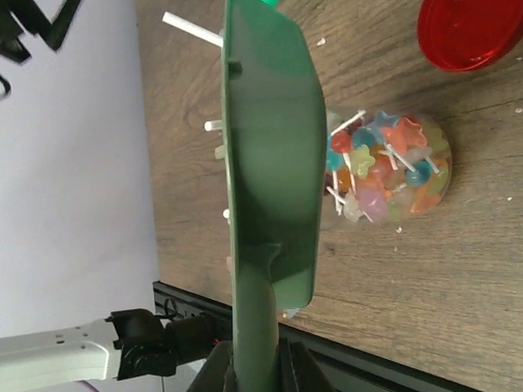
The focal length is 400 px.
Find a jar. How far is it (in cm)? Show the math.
Location: (390, 162)
Edges: (386, 111), (386, 221)
Size in the image = 221 − 111 = 110 px
Physical size ≈ 6.8 cm
Depth = focal length × physical size / size in the image = 400 × 6.8 / 110 = 24.7 cm
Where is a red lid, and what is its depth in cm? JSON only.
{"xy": [477, 12], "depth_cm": 23.4}
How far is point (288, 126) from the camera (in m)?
0.092
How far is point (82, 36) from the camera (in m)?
0.809
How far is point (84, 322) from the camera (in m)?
0.803
